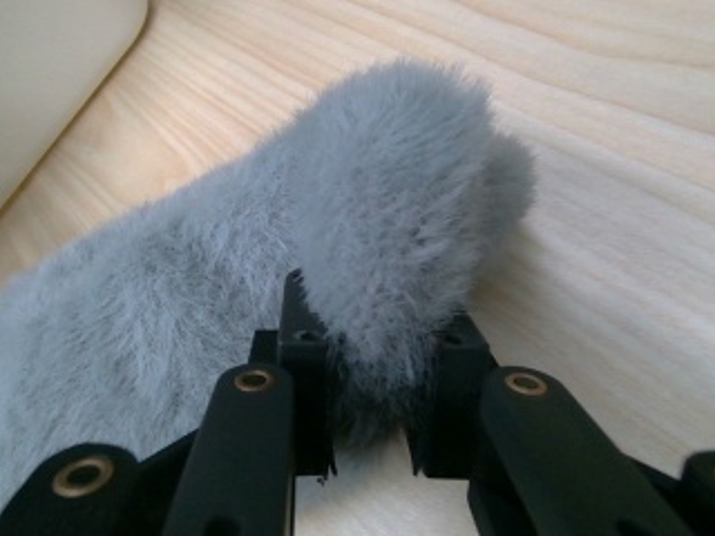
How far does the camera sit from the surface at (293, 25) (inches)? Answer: 8.4 inches
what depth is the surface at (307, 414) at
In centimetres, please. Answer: 7.6 centimetres
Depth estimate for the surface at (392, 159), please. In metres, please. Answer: 0.084 metres
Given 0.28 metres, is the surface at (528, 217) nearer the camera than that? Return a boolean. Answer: True
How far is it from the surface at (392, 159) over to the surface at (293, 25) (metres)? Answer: 0.160 metres
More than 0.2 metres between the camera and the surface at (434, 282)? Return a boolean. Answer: False
